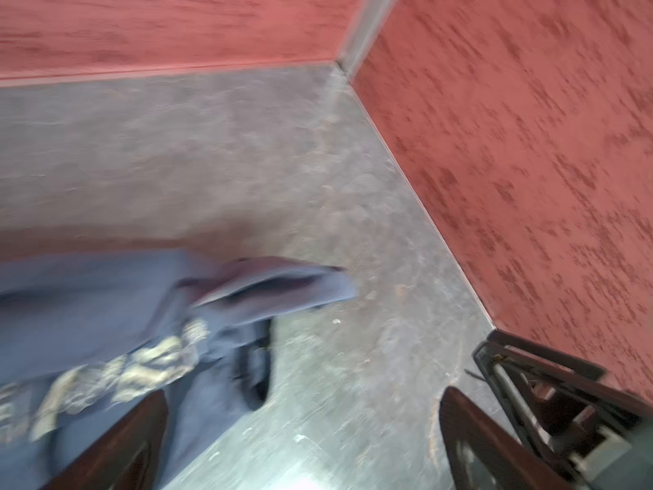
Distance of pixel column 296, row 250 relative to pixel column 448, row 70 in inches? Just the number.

16.4

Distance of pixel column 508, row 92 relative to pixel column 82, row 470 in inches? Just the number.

23.7

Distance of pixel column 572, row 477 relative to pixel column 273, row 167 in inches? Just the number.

17.0

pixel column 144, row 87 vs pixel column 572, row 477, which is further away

pixel column 144, row 87

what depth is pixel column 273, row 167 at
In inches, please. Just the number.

17.8

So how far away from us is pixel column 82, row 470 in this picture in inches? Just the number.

2.3

